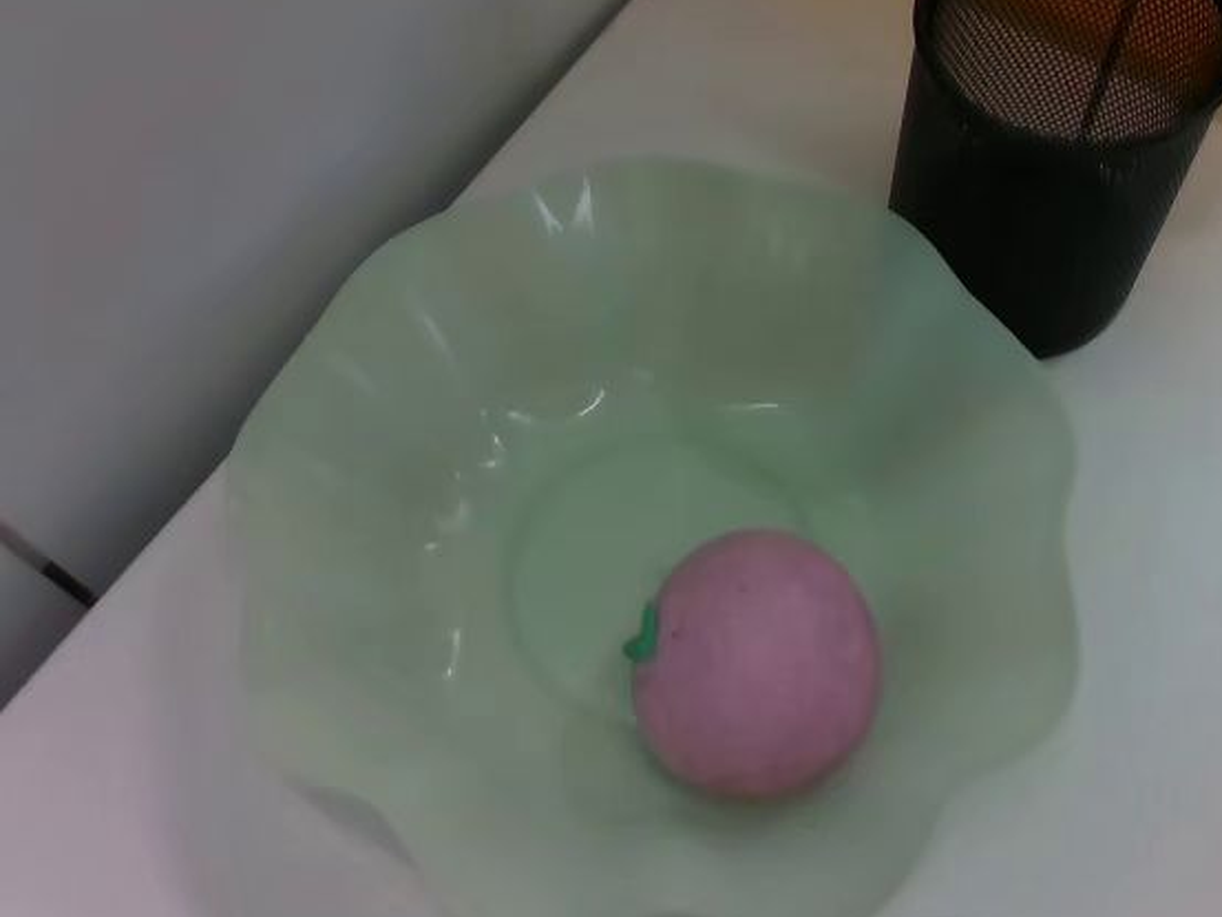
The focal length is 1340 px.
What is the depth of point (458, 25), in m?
0.425
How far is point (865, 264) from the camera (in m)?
0.378
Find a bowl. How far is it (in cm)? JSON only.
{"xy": [440, 491], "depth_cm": 39.7}
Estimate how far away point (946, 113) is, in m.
0.340
